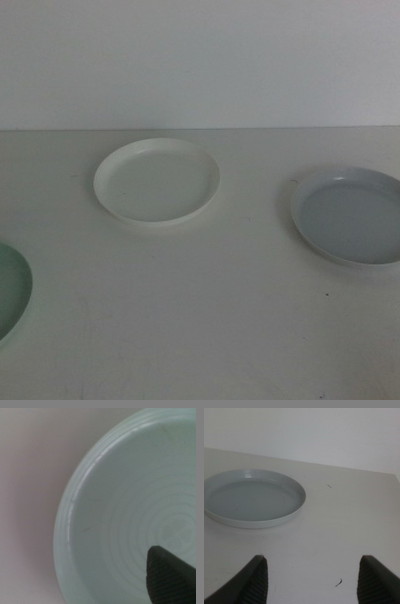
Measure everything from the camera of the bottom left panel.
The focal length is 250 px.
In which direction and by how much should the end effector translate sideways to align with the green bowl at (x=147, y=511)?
right by 5.7 cm
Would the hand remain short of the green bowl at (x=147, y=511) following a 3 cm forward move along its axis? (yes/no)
yes
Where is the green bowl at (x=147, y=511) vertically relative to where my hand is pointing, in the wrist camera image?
up by 0.2 cm
